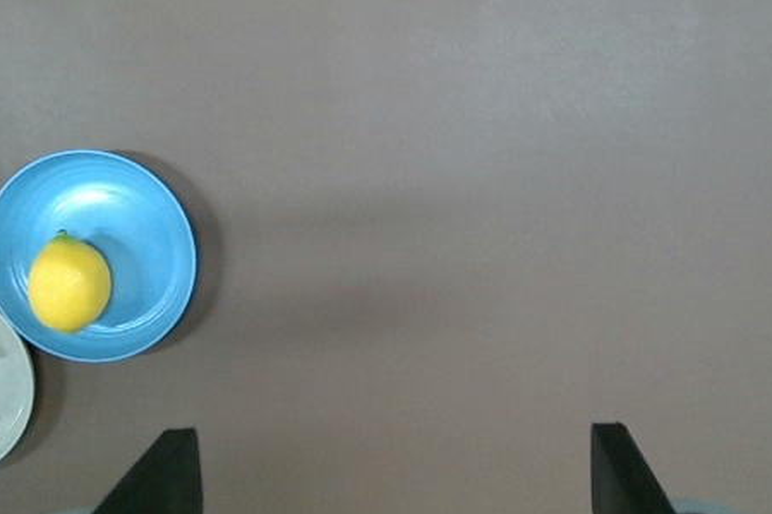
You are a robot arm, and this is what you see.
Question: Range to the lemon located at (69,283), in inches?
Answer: 22.4 inches

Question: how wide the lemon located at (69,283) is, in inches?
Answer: 2.7 inches

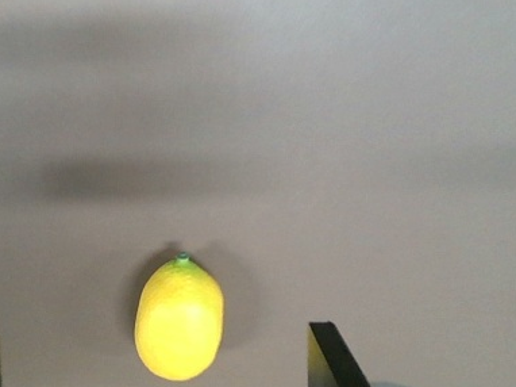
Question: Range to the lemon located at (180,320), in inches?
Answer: 13.5 inches

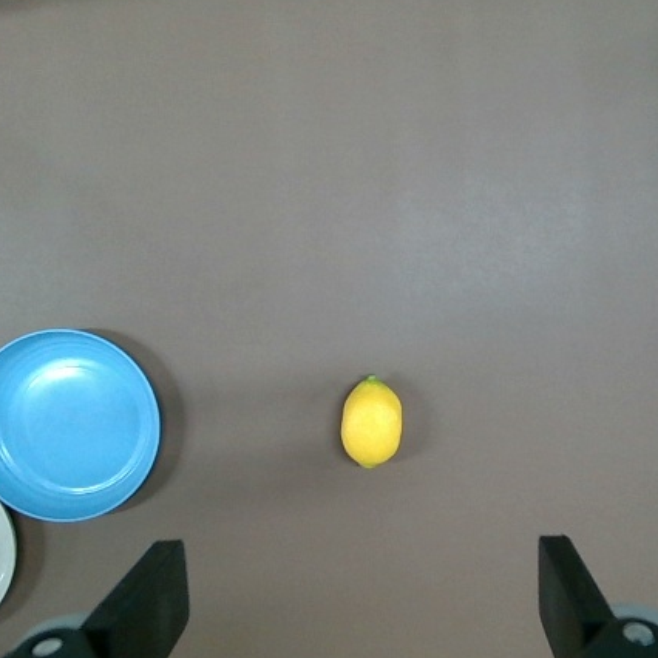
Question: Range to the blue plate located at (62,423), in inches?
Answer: 24.5 inches

